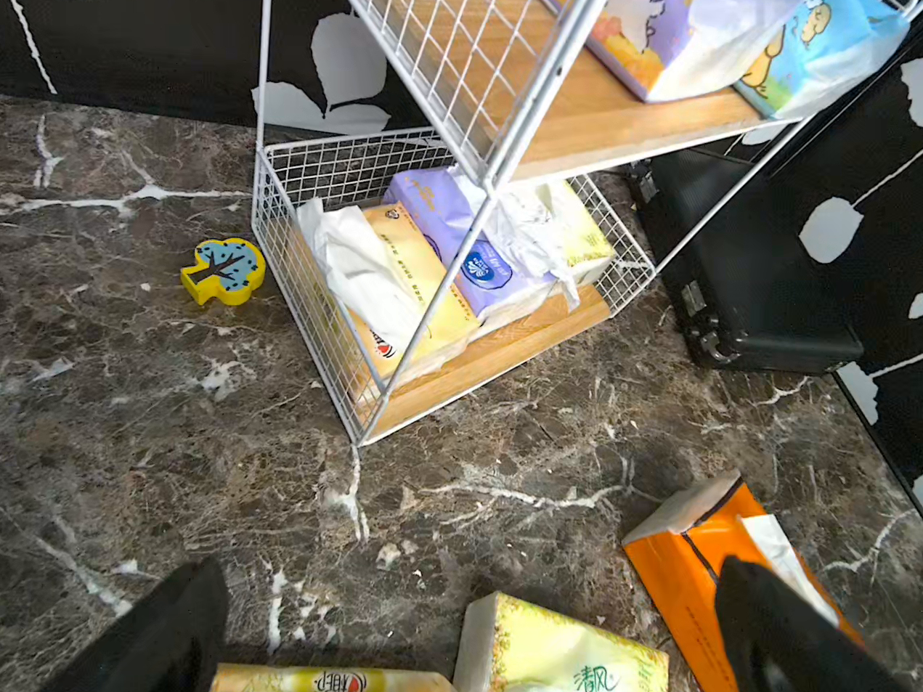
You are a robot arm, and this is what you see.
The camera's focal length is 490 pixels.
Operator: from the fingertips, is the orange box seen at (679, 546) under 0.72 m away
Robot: yes
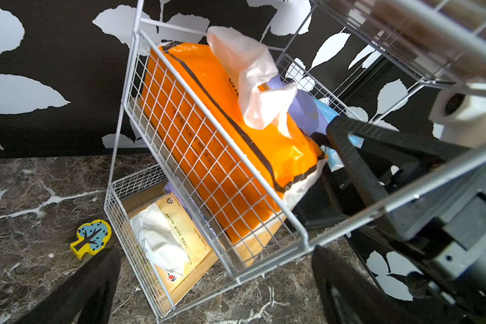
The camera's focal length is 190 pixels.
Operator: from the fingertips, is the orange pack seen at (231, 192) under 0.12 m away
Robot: yes
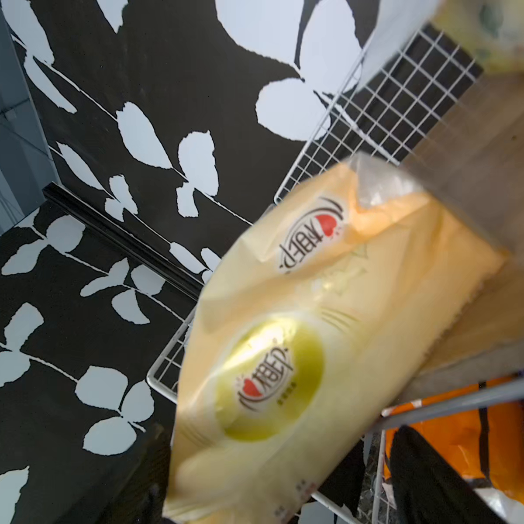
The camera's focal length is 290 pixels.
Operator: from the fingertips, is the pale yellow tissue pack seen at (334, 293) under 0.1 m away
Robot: yes
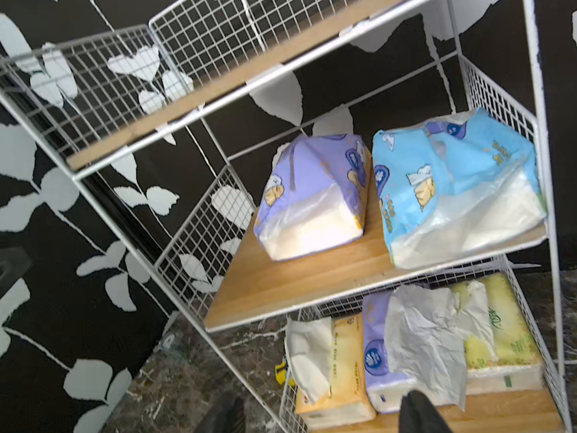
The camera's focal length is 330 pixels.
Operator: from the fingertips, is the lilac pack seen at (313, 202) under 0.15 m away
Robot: no
